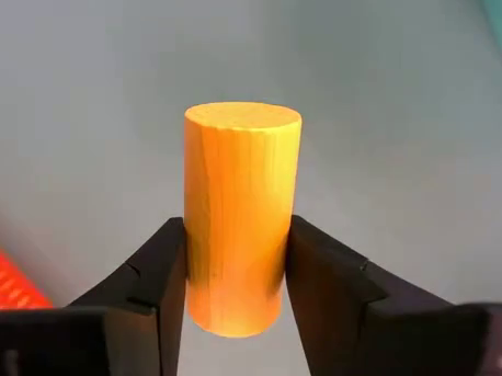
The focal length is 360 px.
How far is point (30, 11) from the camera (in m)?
0.179
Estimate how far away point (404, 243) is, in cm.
19.4
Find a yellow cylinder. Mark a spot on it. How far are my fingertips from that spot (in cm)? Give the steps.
Where the fingertips would meet: pixel (243, 239), depth ≈ 10.9 cm
Yellow cylinder: pixel (240, 134), depth ≈ 7.5 cm
Ahead = object depth - fingertip depth = 7.5 - 10.9 = -3.4 cm
Right of the fingertips ≈ -0.4 cm
Down from the fingertips ≈ -2.8 cm
Total distance = √(ahead² + right² + down²) = √((-3.4)² + (-0.4)² + (-2.8)²) = 4.4 cm
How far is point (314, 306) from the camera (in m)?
0.081
